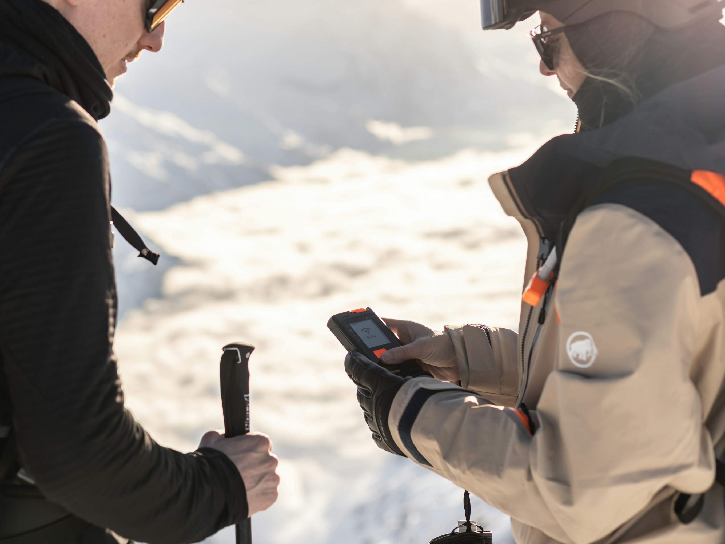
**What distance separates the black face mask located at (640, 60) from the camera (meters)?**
1.009 meters

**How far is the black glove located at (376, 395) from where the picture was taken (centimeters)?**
111.1 centimeters

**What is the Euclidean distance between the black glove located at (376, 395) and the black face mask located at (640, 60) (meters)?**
0.481 meters

